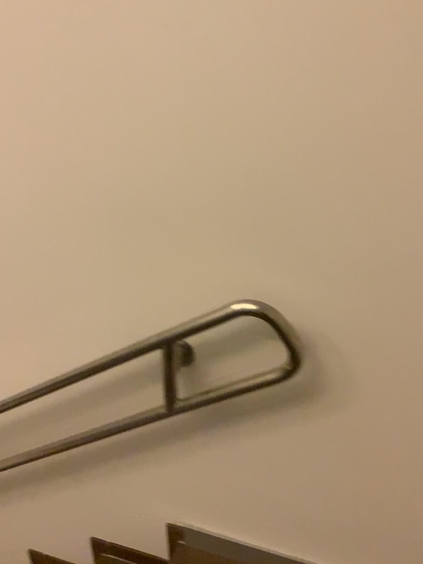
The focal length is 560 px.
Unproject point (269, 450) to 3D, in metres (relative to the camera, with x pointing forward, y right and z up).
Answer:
(1.41, 0.14, -0.41)

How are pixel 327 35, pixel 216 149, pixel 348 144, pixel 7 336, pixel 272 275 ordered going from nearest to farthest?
pixel 327 35
pixel 348 144
pixel 216 149
pixel 272 275
pixel 7 336

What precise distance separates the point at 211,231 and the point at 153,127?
24 centimetres

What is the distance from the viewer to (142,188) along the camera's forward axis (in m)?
1.16

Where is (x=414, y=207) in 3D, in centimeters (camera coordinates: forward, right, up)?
(99, 36, 13)

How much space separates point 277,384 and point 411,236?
18.5 inches

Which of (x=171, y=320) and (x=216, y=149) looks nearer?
(x=216, y=149)

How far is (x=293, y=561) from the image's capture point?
5.13 ft

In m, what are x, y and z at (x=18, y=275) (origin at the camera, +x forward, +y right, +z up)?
(1.40, -0.48, 0.02)

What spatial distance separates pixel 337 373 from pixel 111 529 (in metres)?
1.03

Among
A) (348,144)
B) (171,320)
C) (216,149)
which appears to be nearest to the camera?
(348,144)

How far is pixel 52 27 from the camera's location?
1047mm

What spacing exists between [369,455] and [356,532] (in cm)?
27

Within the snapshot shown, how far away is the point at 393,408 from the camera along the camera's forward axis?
4.01ft

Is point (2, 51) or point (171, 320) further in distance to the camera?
point (171, 320)

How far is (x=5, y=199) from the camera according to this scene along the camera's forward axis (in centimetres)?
130

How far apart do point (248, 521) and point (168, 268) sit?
0.79m

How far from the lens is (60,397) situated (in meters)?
1.59

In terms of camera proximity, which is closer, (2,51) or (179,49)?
(179,49)

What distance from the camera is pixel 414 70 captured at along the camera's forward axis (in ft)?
2.91

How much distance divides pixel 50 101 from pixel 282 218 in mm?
527

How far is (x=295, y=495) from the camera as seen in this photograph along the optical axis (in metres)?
1.46

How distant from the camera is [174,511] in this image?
5.47 ft
